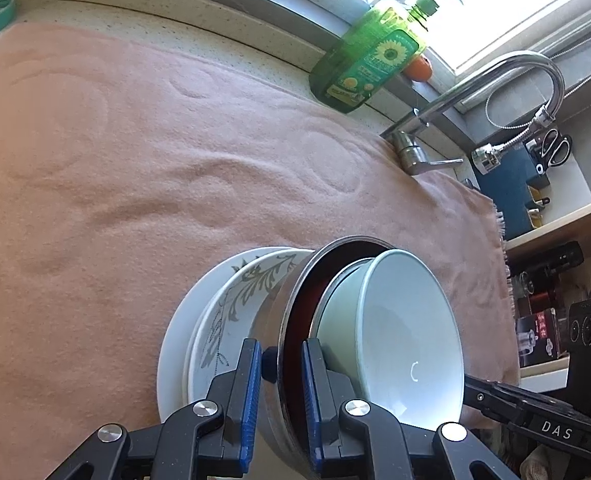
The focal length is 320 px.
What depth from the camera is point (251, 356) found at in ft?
0.343

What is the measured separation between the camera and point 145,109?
0.241 metres

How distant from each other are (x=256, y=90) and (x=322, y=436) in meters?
0.357

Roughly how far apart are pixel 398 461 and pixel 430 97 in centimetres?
71.3

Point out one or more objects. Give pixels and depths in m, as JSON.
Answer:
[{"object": "green dish soap bottle", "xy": [366, 60], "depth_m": 0.391}, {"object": "nested pale green-white bowl", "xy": [400, 335], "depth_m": 0.167}, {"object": "faucet", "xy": [452, 100], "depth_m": 0.387}, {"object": "larger plate", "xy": [176, 351], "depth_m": 0.162}, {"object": "pink towel", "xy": [83, 193], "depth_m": 0.186}]

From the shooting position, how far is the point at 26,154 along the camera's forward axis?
165mm

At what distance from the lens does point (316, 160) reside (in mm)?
343

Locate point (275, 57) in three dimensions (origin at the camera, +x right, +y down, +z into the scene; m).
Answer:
(-0.031, -0.306, 0.460)

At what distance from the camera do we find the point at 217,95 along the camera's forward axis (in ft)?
0.980

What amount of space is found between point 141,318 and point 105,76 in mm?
227

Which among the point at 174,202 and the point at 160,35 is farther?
the point at 160,35

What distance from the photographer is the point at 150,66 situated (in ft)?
0.865

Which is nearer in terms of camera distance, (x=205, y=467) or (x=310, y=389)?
(x=205, y=467)

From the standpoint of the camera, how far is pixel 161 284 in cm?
19.9

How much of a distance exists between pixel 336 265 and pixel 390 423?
91 mm

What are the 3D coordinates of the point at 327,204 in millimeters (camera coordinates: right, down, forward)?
(33, -36, 321)

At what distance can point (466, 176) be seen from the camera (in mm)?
695

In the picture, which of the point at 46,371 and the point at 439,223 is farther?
the point at 439,223
